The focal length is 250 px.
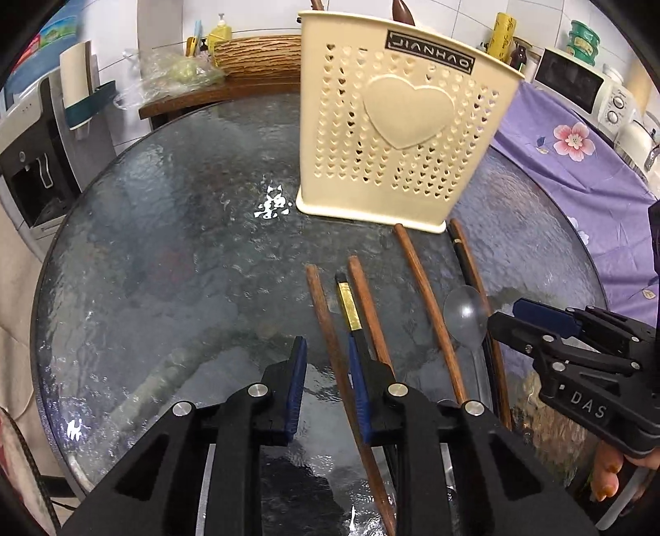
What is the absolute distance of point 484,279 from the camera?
18.5 cm

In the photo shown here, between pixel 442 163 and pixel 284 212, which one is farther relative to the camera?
pixel 284 212

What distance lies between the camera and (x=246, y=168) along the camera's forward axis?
24.0 cm

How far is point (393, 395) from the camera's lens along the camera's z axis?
75mm

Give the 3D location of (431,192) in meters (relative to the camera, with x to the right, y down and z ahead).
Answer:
(0.078, -0.065, 0.175)

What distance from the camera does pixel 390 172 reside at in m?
0.166

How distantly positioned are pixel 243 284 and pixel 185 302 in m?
0.042

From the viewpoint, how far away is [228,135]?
0.966 ft

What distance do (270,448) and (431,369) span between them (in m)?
0.102

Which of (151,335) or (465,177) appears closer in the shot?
(151,335)

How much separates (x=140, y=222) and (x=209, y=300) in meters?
0.123

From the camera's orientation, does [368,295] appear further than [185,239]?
No

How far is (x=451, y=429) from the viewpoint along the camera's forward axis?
0.061 m

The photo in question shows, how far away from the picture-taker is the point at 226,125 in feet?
1.035

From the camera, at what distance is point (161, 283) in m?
0.152

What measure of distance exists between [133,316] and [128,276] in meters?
0.038

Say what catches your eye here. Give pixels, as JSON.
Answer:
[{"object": "round glass desk", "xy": [165, 231]}]

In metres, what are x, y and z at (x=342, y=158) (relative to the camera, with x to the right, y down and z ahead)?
(0.009, -0.083, 0.162)
